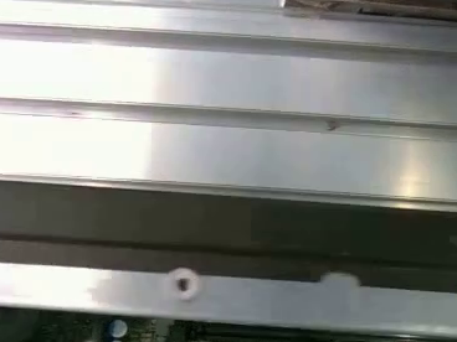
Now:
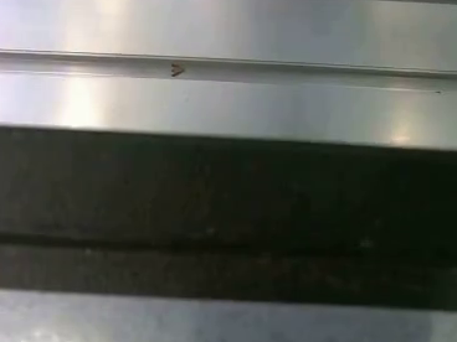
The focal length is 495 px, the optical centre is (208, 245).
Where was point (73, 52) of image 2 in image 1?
[250, 110]
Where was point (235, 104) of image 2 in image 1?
[385, 156]
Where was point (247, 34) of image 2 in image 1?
[396, 97]
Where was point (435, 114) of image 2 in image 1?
out of view
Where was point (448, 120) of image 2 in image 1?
out of view
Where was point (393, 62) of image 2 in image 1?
out of view
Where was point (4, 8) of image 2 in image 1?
[192, 72]
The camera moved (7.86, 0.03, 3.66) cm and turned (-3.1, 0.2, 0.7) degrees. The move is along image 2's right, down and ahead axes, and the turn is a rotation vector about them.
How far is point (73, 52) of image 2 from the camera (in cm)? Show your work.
Match in image 1: (250, 110)
Lens distortion: small
Corrected for the turn = (250, 110) rotated by (3.1, -0.2, -0.7) degrees = (247, 80)
Parallax in x = 247 - 73 = 174 px
Pixels from centre = 247 - 208 = 39 px
Depth = (focal length * move right - pixels from centre * move ahead) / parallax = (495 * 7.86 - 39 * 3.66) / 174 = (3890.7 - 142.74) / 174 = 3747.96 / 174 = 21.5 cm
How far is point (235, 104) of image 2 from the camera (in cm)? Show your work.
Match in image 1: (385, 156)
Lens distortion: small
Corrected for the turn = (385, 156) rotated by (3.1, -0.2, -0.7) degrees = (384, 126)
Parallax in x = 384 - 235 = 149 px
Pixels from centre = 384 - 208 = 176 px
Depth = (focal length * move right - pixels from centre * move ahead) / parallax = (495 * 7.86 - 176 * 3.66) / 149 = (3890.7 - 644.16) / 149 = 3246.54 / 149 = 21.8 cm
